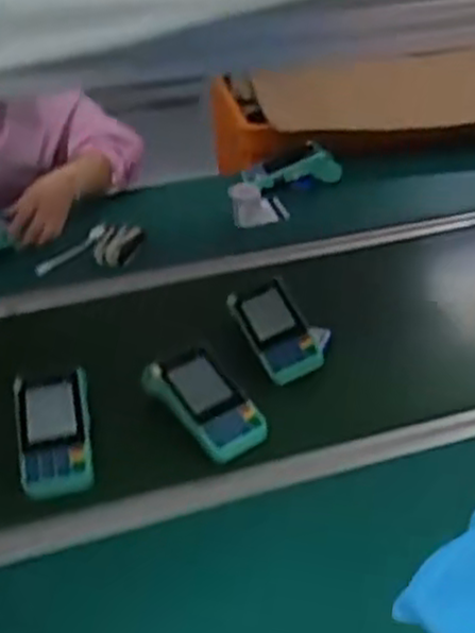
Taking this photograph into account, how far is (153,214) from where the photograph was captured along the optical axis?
137.1cm

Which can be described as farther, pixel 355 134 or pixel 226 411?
pixel 355 134

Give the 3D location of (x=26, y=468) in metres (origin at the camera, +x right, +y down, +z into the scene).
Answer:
(-0.224, 0.163, 0.860)

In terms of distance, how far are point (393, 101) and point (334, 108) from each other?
11.3 cm

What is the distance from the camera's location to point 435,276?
4.296ft

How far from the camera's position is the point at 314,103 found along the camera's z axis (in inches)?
58.23

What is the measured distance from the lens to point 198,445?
91.5cm

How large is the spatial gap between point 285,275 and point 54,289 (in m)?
0.357

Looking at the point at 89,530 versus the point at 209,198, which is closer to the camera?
the point at 89,530

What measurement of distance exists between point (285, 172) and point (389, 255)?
0.896 ft

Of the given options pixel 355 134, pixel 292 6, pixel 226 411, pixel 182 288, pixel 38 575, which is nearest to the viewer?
pixel 292 6

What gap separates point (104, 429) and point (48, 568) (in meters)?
0.180

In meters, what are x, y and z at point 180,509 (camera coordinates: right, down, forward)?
(-0.059, 0.203, 0.833)

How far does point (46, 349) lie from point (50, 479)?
167 mm

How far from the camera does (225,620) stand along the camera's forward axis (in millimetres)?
773

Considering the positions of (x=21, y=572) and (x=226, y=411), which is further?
(x=226, y=411)

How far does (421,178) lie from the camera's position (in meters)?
1.506

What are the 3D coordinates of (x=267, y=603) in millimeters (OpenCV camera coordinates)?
(30, 288, 785)

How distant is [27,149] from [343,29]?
3.026 ft

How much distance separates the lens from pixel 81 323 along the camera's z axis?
3.183 ft

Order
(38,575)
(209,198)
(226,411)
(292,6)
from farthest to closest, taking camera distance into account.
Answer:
(209,198), (226,411), (38,575), (292,6)

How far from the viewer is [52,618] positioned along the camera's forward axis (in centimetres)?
75.6

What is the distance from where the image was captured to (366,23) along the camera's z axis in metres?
0.632
